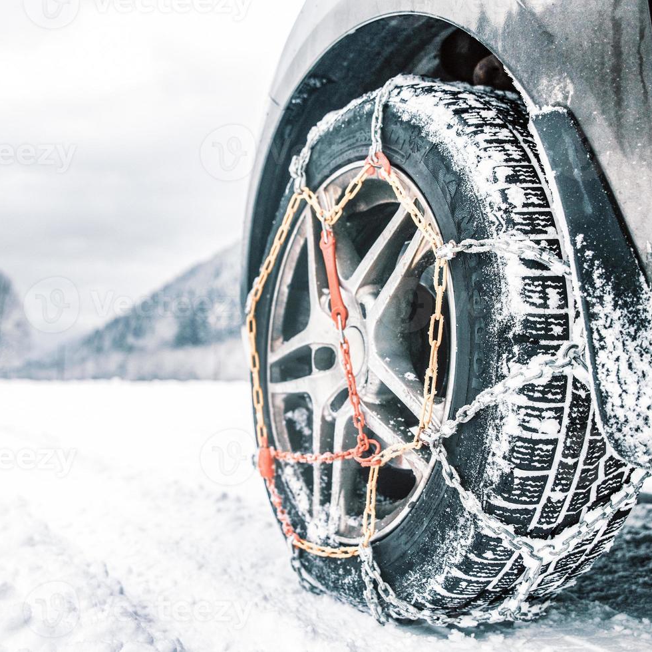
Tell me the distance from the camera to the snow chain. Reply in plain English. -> Depth: 32.5 inches.
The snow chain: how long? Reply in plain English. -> Probably 24.4 inches.
